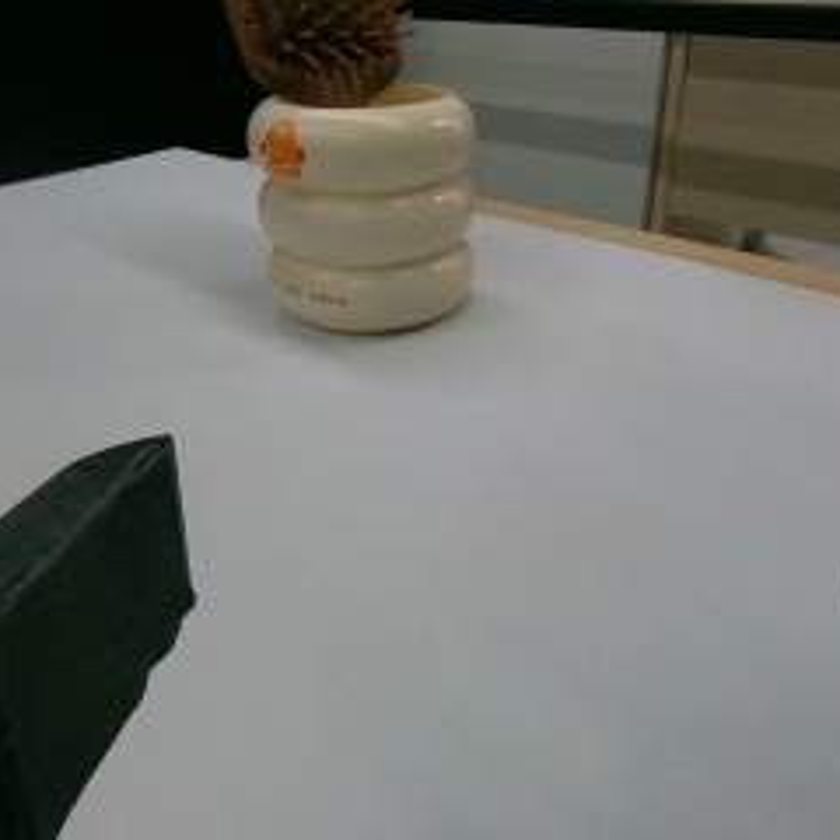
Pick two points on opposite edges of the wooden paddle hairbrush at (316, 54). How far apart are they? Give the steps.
Physical span ≈ 7.2 cm
Opposite edges: (243, 54), (400, 54)
Span in the image = 400 - 243 = 157 px
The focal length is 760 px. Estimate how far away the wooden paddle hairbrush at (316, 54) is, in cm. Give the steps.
Depth = focal length · physical span / span in the image = 760 · 7.2 / 157 = 34.9 cm
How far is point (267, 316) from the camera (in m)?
0.379
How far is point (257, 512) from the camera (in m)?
0.246
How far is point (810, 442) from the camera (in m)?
0.280
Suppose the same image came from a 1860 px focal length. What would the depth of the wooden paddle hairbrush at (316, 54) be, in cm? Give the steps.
Depth = focal length · physical span / span in the image = 1860 · 7.2 / 157 = 85.3 cm
